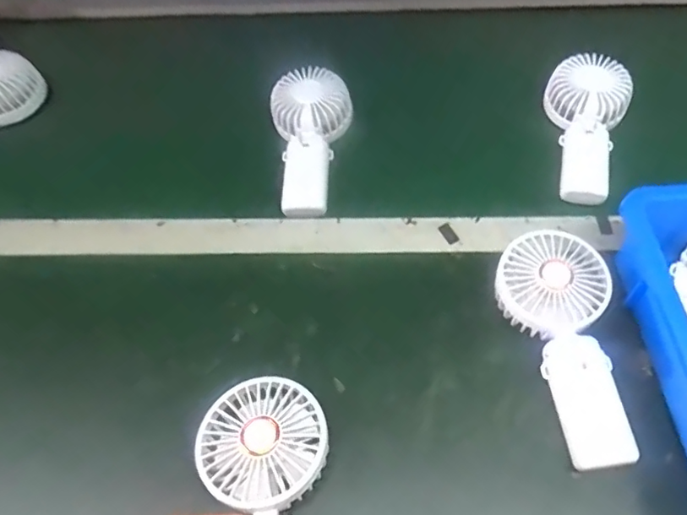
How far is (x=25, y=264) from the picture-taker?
564 mm

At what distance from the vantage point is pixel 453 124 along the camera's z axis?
30.42 inches

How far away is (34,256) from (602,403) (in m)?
0.541

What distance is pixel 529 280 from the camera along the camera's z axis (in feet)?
1.357

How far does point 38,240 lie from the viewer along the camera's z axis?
569 mm

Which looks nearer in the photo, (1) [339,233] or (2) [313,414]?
(2) [313,414]

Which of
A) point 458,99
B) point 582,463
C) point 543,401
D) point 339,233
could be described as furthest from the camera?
point 458,99

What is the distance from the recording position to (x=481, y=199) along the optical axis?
780mm

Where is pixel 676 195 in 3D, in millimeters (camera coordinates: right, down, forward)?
(260, -49, 400)

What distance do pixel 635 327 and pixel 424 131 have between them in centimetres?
45.2

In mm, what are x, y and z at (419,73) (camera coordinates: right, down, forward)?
(108, -262, 751)

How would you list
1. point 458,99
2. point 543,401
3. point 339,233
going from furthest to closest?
point 458,99, point 339,233, point 543,401

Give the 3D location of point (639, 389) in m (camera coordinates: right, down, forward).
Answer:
(0.226, 0.101, 0.392)

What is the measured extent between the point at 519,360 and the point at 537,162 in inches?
16.83

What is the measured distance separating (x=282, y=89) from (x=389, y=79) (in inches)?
8.74

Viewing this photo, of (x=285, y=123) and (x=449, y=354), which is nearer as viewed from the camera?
(x=449, y=354)

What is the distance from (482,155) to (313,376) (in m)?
0.483

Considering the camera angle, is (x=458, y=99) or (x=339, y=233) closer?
(x=339, y=233)

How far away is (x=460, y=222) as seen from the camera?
1.639ft

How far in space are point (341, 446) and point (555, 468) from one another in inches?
6.11

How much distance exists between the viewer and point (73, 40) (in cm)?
74.9

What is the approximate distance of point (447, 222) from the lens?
0.499 m

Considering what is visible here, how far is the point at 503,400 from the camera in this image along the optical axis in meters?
0.405
